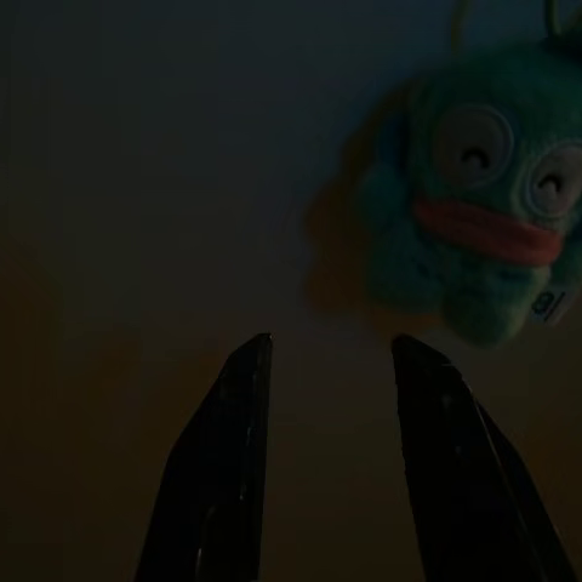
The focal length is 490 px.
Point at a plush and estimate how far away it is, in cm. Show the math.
Location: (501, 206)
Edge pixels: (434, 311), (573, 26)
Apparent size = sqrt((573 - 434)^2 + (311 - 26)^2) = 317 px
Actual size: about 10.0 cm
Distance from the camera = focal length * actual size / apparent size = 490 * 10.0 / 317 = 15.5 cm
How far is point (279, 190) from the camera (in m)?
0.18
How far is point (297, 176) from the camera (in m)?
0.18
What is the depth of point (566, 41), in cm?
14.2
